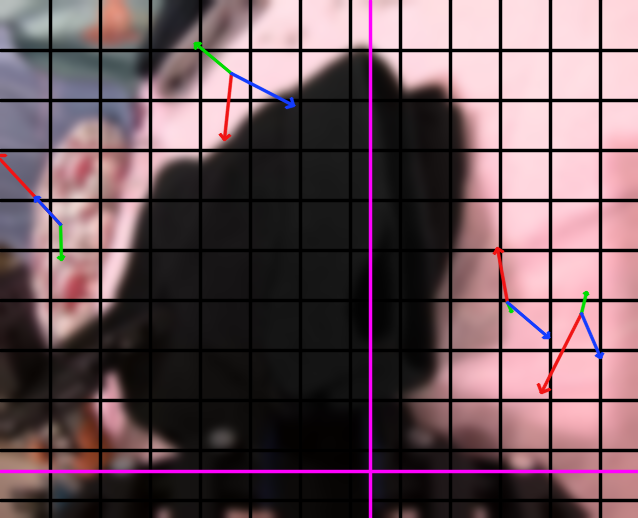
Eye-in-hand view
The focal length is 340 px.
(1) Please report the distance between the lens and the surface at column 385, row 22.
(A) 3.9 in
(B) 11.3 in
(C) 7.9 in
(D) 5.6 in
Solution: C
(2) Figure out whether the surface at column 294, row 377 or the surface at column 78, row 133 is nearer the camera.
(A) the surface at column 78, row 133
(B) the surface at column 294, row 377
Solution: B
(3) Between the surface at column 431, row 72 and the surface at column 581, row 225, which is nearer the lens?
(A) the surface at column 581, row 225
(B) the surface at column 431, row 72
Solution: A
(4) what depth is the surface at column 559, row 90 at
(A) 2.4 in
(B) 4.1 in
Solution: B
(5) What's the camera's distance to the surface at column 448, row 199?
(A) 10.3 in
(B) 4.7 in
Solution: B
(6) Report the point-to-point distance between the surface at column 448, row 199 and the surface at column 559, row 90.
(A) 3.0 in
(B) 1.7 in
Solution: A
